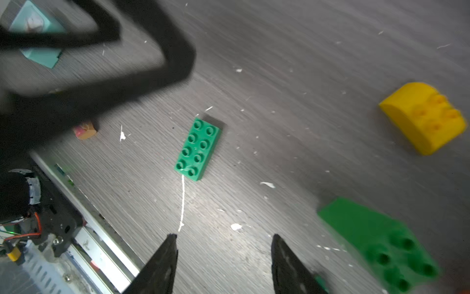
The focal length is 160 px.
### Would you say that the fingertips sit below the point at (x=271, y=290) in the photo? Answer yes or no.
No.

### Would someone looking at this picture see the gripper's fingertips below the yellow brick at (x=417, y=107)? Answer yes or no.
Yes.

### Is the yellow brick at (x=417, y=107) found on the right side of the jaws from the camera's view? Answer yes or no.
yes

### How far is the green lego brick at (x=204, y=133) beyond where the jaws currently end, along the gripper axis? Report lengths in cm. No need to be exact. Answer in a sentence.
The approach depth from the fingertips to the green lego brick at (x=204, y=133) is about 11 cm.

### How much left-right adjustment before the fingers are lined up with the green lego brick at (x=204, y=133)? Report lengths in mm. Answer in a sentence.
The sideways correction needed to align the end effector with the green lego brick at (x=204, y=133) is 27 mm left.

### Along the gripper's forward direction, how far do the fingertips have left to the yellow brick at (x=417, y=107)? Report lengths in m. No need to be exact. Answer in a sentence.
The gripper's remaining advance to be level with the yellow brick at (x=417, y=107) is 0.09 m.

